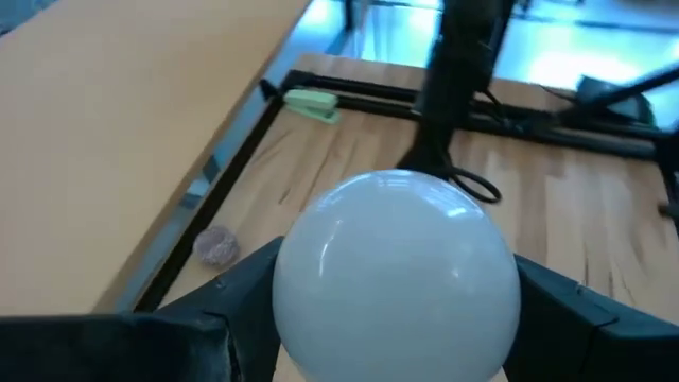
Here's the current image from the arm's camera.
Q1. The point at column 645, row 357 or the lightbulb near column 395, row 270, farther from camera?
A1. The lightbulb near column 395, row 270 is further.

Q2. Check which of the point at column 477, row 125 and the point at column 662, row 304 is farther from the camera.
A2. The point at column 477, row 125, by depth.

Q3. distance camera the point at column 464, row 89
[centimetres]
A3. Roughly 30.5 cm from the viewpoint.

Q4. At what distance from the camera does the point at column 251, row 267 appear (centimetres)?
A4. Estimated at 8.2 cm.

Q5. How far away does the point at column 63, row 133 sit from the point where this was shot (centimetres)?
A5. Roughly 58.0 cm.

